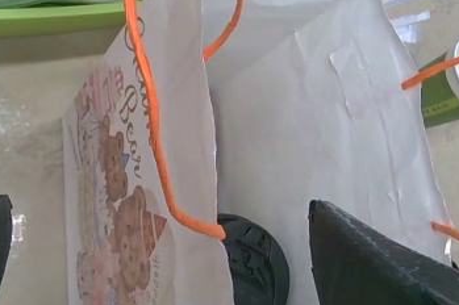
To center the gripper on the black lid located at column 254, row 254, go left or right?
The black lid located at column 254, row 254? right.
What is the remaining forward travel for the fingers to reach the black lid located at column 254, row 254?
About 0.078 meters along the axis.
